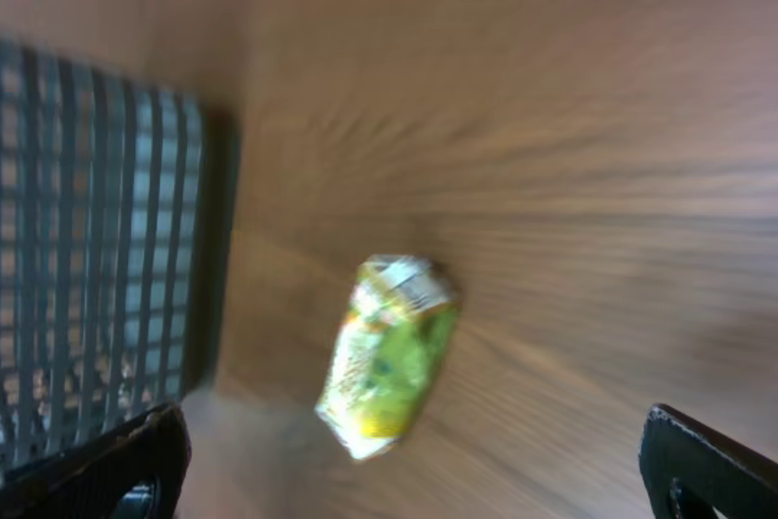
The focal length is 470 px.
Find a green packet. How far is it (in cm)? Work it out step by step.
Location: (389, 351)
Endpoints: (355, 457), (419, 258)
Apparent span = sqrt((419 - 355)^2 + (457 - 258)^2) = 209 px
True span: about 14.0 cm
Distance = focal length * true span / apparent span = 470 * 14.0 / 209 = 31.5 cm
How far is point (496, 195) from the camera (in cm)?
28.0
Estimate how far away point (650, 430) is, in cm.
9.2
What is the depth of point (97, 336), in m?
0.427
